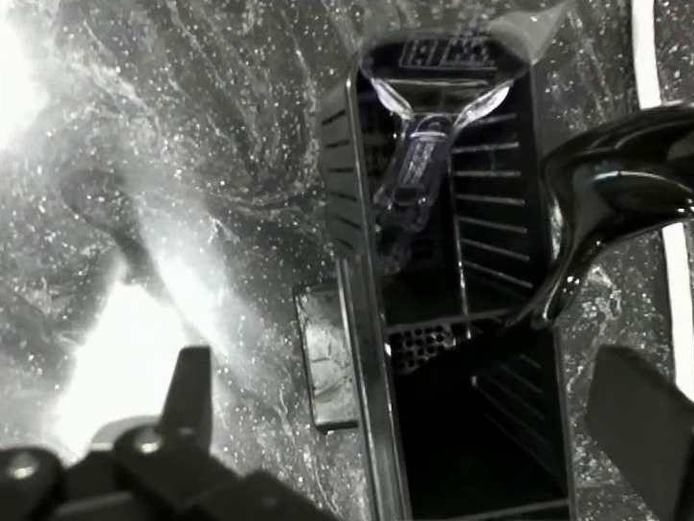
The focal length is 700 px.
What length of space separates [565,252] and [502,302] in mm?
57

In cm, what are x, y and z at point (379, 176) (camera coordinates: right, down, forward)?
(1.1, -3.0, 26.1)

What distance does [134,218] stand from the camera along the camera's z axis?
33.1cm

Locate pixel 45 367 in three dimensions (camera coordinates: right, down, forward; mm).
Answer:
(-149, 53, 332)

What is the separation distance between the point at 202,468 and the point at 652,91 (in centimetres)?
31.7

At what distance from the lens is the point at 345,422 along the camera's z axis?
35.4 centimetres

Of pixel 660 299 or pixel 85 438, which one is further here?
pixel 660 299

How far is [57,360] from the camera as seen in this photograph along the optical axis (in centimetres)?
33.2

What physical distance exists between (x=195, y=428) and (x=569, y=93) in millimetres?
285

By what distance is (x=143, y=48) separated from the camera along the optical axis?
0.322m

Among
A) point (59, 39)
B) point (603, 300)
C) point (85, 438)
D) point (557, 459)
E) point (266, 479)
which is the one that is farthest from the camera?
point (603, 300)

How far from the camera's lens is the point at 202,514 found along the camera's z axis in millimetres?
88

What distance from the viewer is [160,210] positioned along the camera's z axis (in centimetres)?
33.2

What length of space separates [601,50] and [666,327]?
0.140m

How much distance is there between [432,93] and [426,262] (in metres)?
0.117

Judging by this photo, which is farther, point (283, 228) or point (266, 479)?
point (283, 228)

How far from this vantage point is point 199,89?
1.076 ft

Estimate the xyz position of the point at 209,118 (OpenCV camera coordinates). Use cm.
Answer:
(-6.6, -6.7, 33.0)

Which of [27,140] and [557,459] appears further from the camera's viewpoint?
[27,140]

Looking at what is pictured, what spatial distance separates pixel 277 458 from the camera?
13.89 inches

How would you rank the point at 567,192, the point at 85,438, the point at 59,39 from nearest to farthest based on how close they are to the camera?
the point at 567,192 < the point at 59,39 < the point at 85,438

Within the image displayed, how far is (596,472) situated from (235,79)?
27.1 centimetres

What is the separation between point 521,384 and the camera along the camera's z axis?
27.9cm
